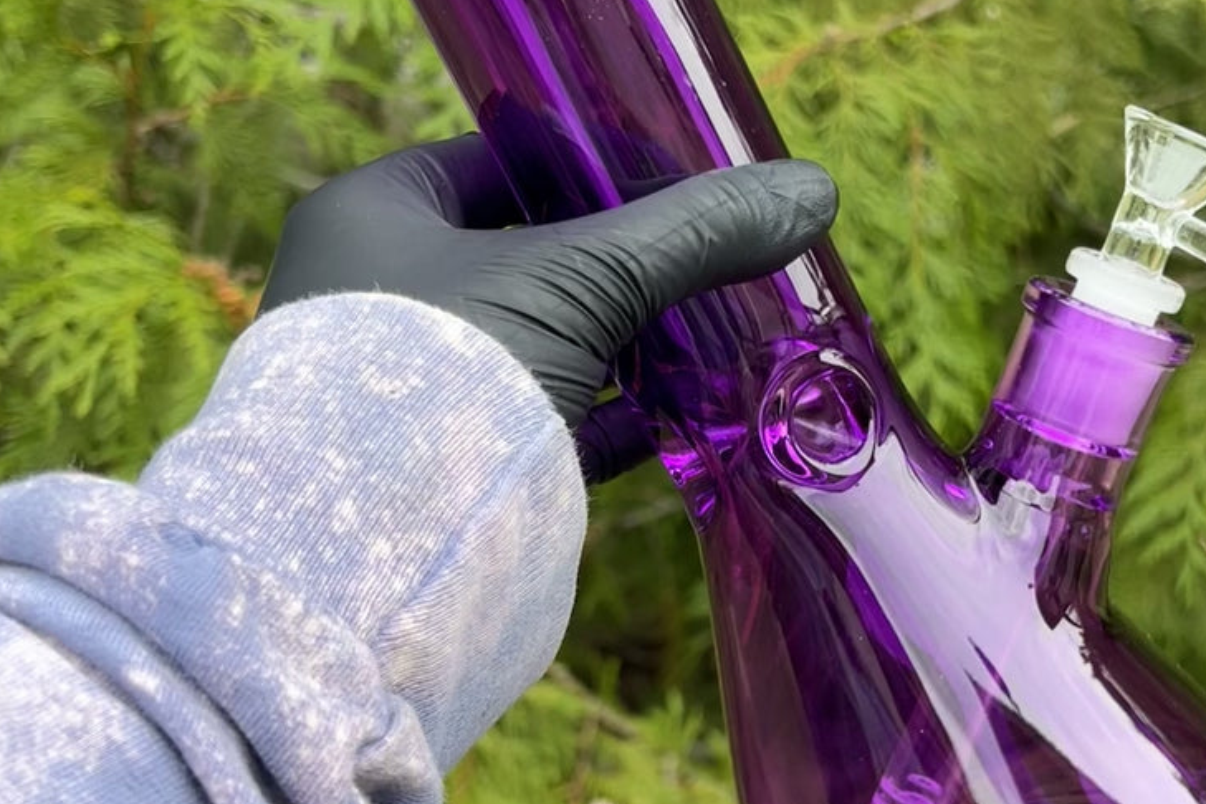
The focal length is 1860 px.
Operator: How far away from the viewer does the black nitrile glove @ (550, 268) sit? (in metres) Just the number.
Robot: 0.330
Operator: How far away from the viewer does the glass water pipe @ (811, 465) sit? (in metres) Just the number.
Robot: 0.353
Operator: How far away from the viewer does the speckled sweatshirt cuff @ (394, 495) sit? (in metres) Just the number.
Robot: 0.287
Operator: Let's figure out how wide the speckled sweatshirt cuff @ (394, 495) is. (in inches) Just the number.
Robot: 2.8
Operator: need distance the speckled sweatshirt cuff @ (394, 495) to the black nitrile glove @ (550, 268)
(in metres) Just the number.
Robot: 0.061
